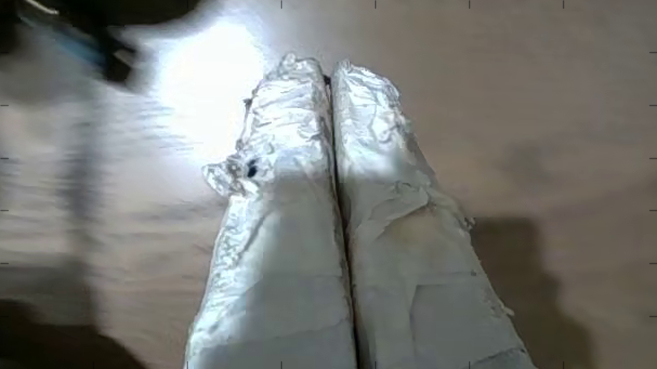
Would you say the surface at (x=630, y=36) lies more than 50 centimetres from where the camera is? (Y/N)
Y
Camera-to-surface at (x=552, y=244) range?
63.1 centimetres
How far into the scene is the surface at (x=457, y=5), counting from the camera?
62.1 centimetres
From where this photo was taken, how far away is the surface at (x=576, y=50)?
62.3 centimetres
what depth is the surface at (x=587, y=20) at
62.2 centimetres
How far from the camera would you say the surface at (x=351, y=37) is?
62.1 centimetres
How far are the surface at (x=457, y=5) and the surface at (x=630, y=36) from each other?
15.1 centimetres
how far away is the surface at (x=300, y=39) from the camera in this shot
62.1 centimetres
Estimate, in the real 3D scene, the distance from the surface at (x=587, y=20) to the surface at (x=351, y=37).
20.6 centimetres
